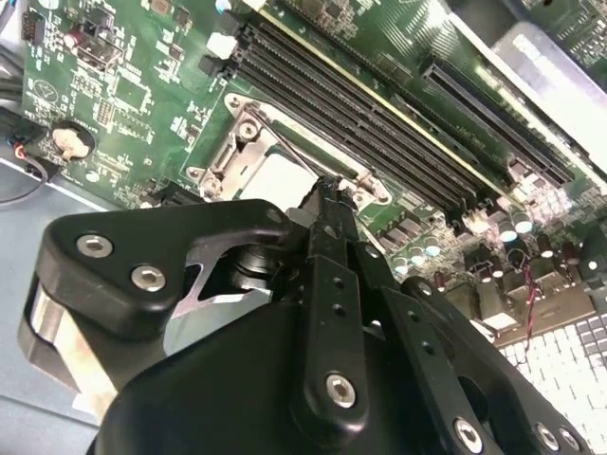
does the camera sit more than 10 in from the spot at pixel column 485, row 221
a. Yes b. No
b
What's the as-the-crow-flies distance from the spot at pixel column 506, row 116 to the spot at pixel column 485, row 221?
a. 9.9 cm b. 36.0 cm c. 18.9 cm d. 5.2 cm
d
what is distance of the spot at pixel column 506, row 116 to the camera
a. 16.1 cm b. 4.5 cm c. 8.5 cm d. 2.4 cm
a
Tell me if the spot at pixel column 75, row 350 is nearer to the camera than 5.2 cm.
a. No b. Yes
a
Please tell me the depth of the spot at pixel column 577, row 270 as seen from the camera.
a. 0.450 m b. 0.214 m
b
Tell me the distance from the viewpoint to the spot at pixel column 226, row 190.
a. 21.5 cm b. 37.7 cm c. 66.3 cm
a
